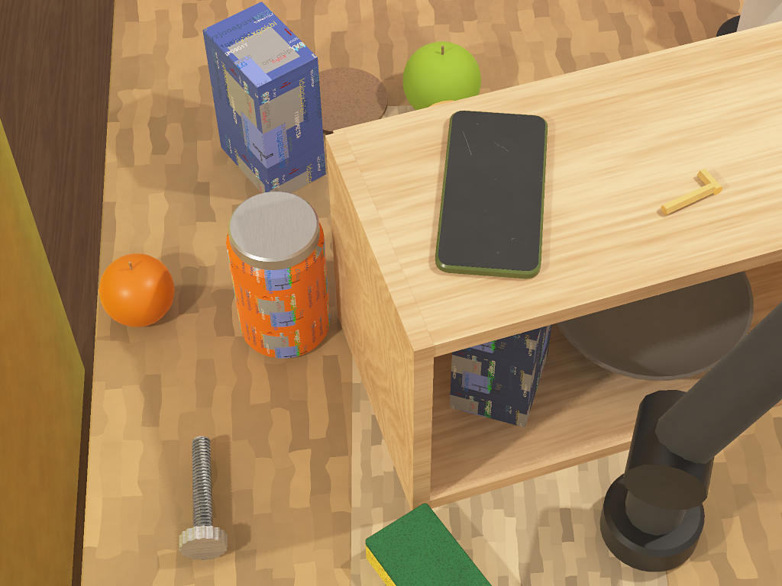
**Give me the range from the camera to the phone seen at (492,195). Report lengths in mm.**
Estimated at 1020mm.

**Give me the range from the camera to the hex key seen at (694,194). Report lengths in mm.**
Estimated at 1020mm.

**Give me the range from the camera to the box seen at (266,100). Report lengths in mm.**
Estimated at 1236mm.

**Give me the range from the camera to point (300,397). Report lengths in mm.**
Estimated at 1210mm.

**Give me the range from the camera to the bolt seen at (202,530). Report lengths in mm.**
Estimated at 1091mm.

